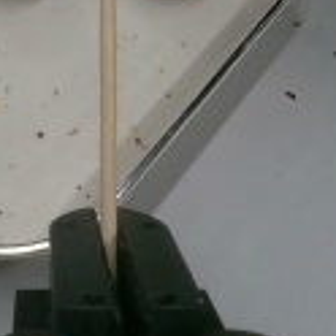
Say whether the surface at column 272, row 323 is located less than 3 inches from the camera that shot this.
No

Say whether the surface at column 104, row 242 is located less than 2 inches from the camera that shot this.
No

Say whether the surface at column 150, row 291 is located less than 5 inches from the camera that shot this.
Yes

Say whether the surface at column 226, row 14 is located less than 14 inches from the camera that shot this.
Yes

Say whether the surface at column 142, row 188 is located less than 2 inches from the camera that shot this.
No

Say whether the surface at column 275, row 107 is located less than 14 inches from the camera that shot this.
Yes

